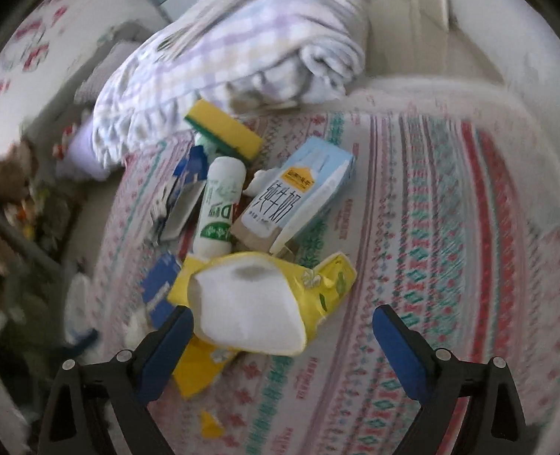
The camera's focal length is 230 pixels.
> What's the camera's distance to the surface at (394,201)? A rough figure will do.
about 191mm
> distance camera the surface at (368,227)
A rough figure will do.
about 192mm
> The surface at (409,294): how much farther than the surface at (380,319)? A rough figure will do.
about 62mm
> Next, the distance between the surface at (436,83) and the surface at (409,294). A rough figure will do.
about 296mm
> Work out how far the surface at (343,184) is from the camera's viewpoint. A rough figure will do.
about 217mm
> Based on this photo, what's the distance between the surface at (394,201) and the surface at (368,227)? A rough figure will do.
about 36mm
